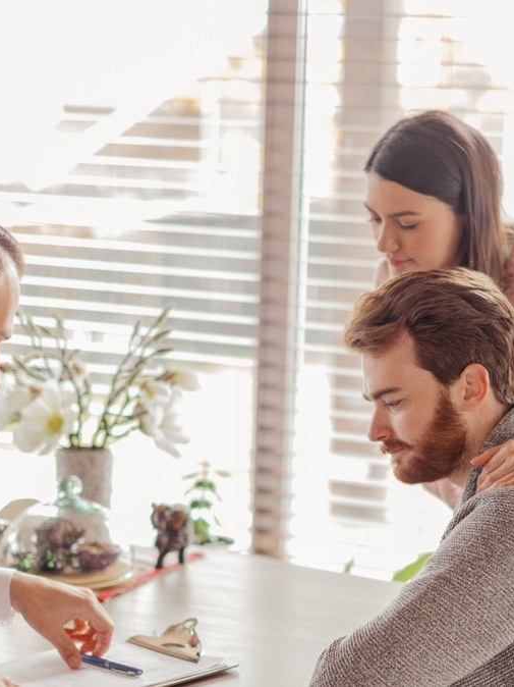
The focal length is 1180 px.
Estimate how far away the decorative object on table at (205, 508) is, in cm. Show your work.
Edges: (205, 461), (210, 545)
Physical size ≈ 18.6 cm
Size in pixels = √((210 - 205)² + (545 - 461)²) = 84 px
Distance = focal length · physical size / size in pixels = 1180 · 18.6 / 84 = 261.3 cm
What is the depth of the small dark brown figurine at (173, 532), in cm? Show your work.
Edges: (157, 503), (162, 568)
Physical size ≈ 12.4 cm
Size in pixels = √((162 - 157)² + (568 - 503)²) = 65 px
Distance = focal length · physical size / size in pixels = 1180 · 12.4 / 65 = 225.1 cm
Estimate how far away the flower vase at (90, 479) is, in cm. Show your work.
Edges: (103, 448), (103, 507)
Physical size ≈ 11.9 cm
Size in pixels = 507 - 448 = 59 px
Distance = focal length · physical size / size in pixels = 1180 · 11.9 / 59 = 238.0 cm
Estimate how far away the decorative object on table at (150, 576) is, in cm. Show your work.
Edges: (98, 598), (202, 552)
Physical size ≈ 20.5 cm
Size in pixels = √((202 - 98)² + (598 - 552)²) = 114 px
Distance = focal length · physical size / size in pixels = 1180 · 20.5 / 114 = 212.2 cm
